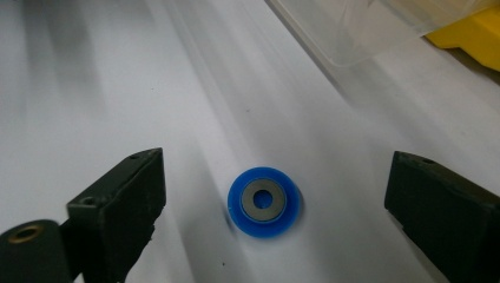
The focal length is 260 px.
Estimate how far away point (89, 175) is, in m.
0.120
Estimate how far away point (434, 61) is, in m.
0.142
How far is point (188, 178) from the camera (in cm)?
11.7
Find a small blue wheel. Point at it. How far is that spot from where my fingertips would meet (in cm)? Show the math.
Where the fingertips would meet: at (269, 156), depth ≈ 11.2 cm
Small blue wheel: at (264, 196), depth ≈ 10.5 cm
Forward = object depth - fingertip depth = 10.5 - 11.2 = -0.7 cm
Right of the fingertips ≈ -0.3 cm
Down from the fingertips ≈ 1.6 cm
Total distance = √(forward² + right² + down²) = √((-0.7)² + (-0.3)² + 1.6²) = 1.8 cm
